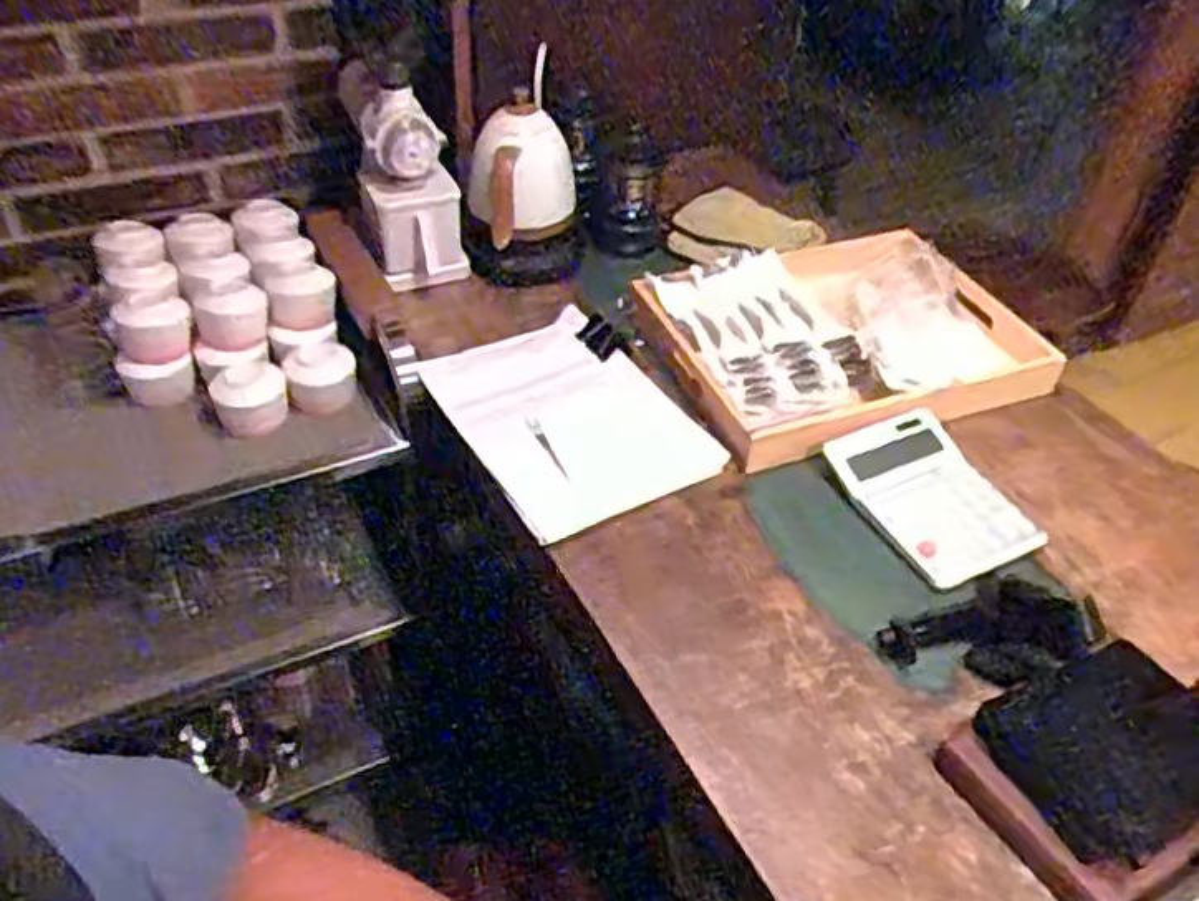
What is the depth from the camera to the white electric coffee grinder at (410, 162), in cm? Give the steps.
Edge pixels: (361, 59), (412, 291)
Physical size parallel to the image plane ≈ 28.8 cm
Size in pixels = √((412 - 361)² + (291 - 59)²) = 238 px
Focal length ≈ 970 px
Depth = focal length · physical size / size in pixels = 970 · 28.8 / 238 = 117.4 cm
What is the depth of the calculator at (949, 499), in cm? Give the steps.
Edge pixels: (863, 427), (998, 568)
Physical size parallel to the image plane ≈ 19.4 cm
Size in pixels = √((998 - 863)² + (568 - 427)²) = 195 px
Depth = focal length · physical size / size in pixels = 970 · 19.4 / 195 = 96.5 cm
